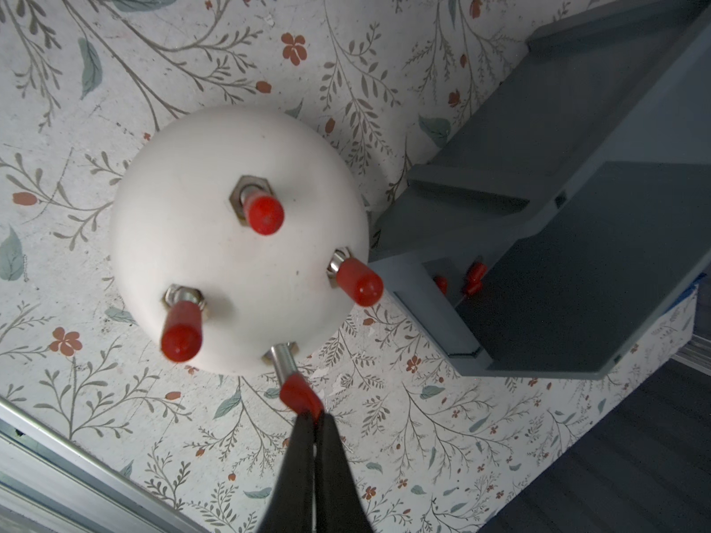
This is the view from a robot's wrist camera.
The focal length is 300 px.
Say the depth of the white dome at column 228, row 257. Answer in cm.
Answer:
The range from the camera to the white dome at column 228, row 257 is 10.2 cm.
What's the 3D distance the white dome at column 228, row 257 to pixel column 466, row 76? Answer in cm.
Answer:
Straight-line distance, the white dome at column 228, row 257 to pixel column 466, row 76: 23.3 cm.
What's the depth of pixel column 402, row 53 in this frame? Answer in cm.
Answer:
Pixel column 402, row 53 has a depth from the camera of 21.3 cm.
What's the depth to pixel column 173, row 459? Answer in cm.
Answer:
Seen from the camera, pixel column 173, row 459 lies at a depth of 23.4 cm.
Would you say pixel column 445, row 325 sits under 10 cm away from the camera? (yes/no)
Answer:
No.
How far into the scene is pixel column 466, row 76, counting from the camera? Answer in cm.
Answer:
Pixel column 466, row 76 sits 24.1 cm from the camera.
